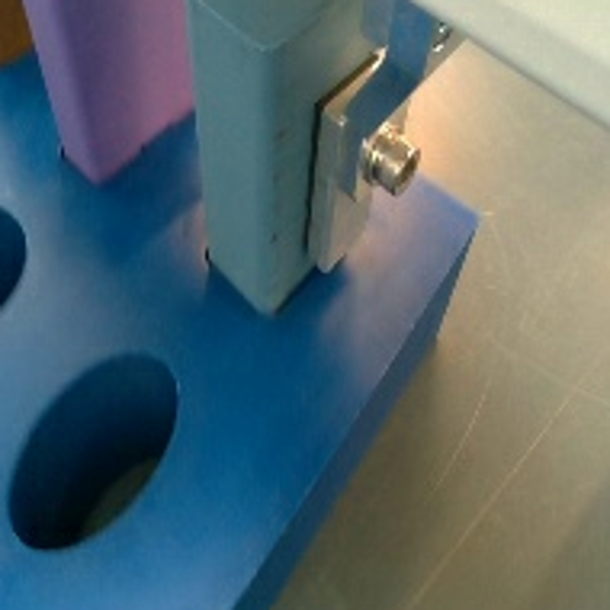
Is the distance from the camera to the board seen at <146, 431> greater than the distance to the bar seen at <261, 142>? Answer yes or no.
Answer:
yes
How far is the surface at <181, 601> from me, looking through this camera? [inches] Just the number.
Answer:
4.2
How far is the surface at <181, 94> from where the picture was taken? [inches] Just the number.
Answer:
6.9
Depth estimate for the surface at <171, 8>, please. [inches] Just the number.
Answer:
6.2
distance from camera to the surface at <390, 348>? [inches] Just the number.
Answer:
5.8
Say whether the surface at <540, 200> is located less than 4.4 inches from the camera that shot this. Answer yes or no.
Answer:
no
